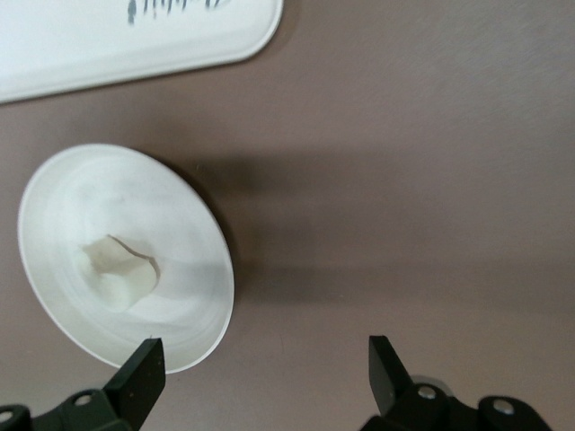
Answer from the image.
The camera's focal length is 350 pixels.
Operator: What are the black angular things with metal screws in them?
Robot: The gripper's fingers
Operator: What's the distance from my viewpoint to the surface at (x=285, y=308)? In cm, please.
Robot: Approximately 27.5 centimetres.
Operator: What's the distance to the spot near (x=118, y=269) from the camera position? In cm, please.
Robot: Approximately 28.9 centimetres.
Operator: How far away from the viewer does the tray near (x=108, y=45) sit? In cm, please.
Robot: Approximately 24.9 centimetres.
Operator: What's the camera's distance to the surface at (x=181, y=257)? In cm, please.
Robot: Approximately 28.3 centimetres.
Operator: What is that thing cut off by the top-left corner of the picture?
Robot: A white, round-cornered tray or plate
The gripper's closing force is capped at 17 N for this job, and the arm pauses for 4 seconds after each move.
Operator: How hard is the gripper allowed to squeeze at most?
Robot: The gripper may squeeze with at most 17 N.
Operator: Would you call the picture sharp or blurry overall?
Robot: Blurry
